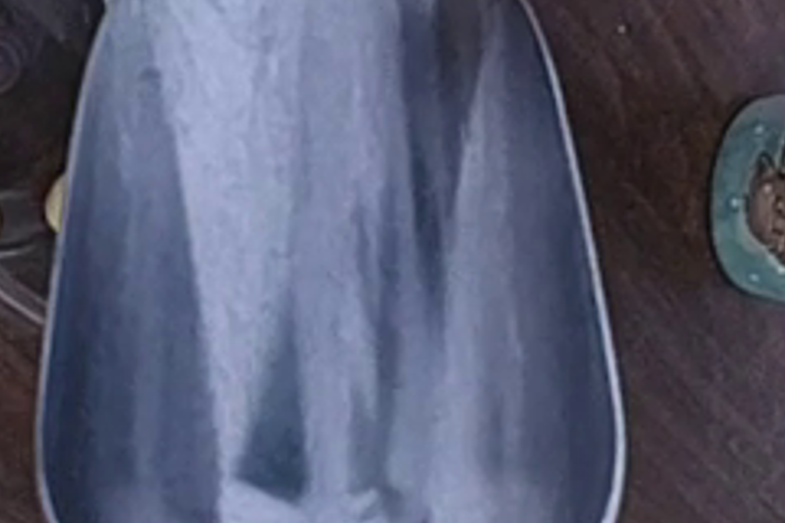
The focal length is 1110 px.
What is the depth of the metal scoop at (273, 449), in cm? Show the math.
True size ~ 5.9 cm
Edge pixels: (40, 449), (623, 449)
Size in the image = 623 - 40 = 583 px
Distance from the camera = focal length * true size / size in the image = 1110 * 5.9 / 583 = 11.2 cm
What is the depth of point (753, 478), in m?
0.418
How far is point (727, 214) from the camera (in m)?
0.373
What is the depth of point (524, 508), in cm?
10.4
